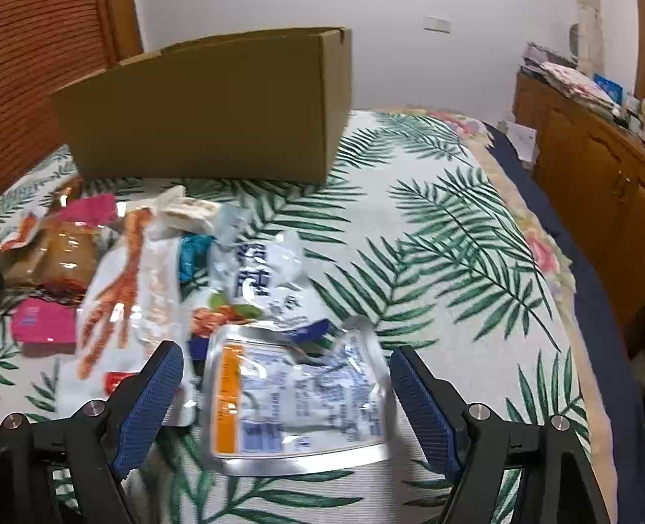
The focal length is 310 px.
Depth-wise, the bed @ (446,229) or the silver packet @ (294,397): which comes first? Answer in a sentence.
Between the silver packet @ (294,397) and the bed @ (446,229), the nearer to the camera turns out to be the silver packet.
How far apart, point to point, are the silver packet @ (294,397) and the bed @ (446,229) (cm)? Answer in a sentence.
The segment joining the silver packet @ (294,397) and the bed @ (446,229) has a length of 16.2cm.
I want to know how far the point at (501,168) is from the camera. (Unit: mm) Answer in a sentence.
The camera is separated from the point at (501,168) by 871mm.
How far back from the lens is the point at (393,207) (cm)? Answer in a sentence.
The camera sees the point at (393,207) at a depth of 23.2cm.
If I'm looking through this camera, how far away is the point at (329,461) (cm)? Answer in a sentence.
The point at (329,461) sits 10.7cm from the camera.
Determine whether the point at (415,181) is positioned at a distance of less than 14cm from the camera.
no
